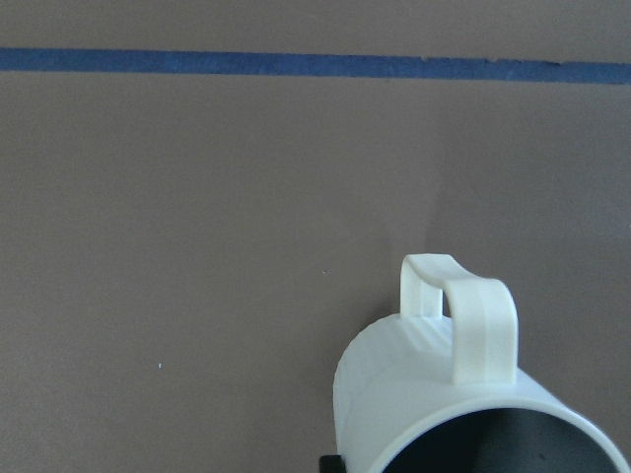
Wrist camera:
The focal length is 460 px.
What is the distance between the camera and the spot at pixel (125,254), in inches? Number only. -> 8.6
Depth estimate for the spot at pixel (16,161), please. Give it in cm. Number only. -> 21.0
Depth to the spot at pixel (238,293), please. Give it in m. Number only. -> 0.224
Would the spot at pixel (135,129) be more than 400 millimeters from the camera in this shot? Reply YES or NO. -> NO
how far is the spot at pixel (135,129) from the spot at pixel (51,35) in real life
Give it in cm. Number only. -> 5.4
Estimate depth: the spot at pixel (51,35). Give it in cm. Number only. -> 20.4
